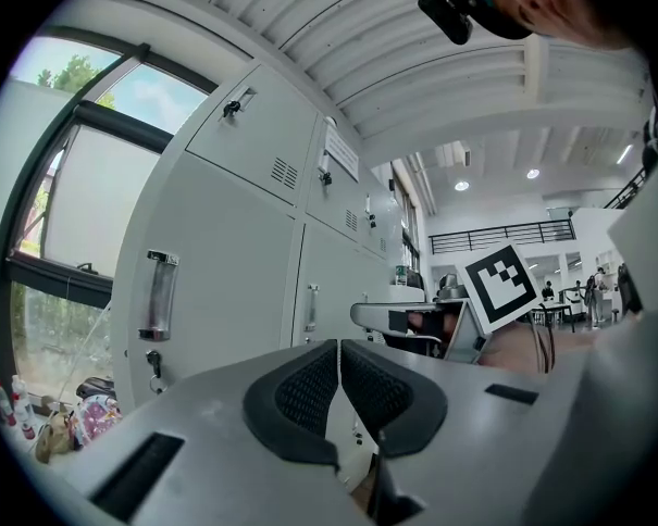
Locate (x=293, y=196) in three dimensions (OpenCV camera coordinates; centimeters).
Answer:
(-8.7, -16.1, 37.5)

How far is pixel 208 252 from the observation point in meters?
0.225

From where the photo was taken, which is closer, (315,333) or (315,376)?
(315,376)

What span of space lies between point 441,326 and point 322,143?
1.925 ft

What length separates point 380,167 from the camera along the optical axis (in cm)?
226.8

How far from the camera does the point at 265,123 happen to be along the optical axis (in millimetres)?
314

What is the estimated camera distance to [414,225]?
5.516m

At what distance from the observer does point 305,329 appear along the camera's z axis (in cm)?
36.5

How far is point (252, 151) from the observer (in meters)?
0.292

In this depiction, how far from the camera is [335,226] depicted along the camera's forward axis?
493 mm

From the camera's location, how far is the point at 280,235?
13.21 inches

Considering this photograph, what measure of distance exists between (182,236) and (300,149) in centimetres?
37.2

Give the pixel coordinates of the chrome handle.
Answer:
(158, 295)

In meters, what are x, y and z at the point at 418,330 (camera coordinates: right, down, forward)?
(0.087, 0.068, 0.143)

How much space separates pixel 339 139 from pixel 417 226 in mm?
6118

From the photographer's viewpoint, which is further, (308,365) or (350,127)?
(350,127)

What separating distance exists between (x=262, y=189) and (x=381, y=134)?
179.8 centimetres

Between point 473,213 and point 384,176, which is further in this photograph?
point 473,213
